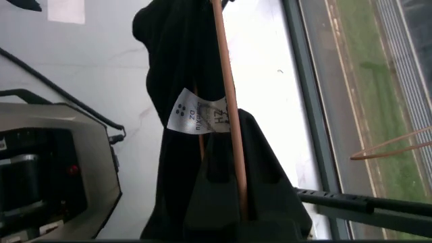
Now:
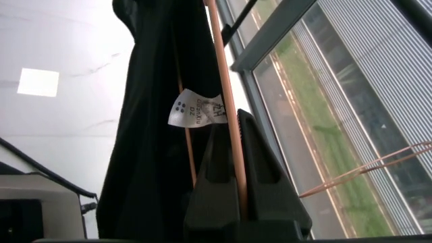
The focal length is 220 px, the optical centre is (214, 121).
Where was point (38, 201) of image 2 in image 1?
[70, 132]
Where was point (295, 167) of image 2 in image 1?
[330, 108]
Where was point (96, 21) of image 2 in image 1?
out of view
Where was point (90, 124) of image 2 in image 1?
[111, 54]
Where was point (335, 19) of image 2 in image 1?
out of view
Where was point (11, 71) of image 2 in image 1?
out of view
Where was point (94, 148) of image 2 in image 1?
[117, 80]
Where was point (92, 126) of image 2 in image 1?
[113, 57]
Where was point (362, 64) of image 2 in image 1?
out of view
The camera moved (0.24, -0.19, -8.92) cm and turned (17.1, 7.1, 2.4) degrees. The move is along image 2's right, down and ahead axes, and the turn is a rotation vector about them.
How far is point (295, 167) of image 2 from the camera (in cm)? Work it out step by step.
Match in image 1: (330, 108)
Lens distortion: small
Without the rotation = (330, 108) rotated by (-17.1, -7.1, -2.4) degrees = (300, 169)
Shift in x = 300 - 295 = 5 px, too small to triangulate
Depth ≈ 147.9 cm
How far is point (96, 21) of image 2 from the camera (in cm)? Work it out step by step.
Match in image 1: out of view, so can't triangulate
Depth ≈ 140.3 cm
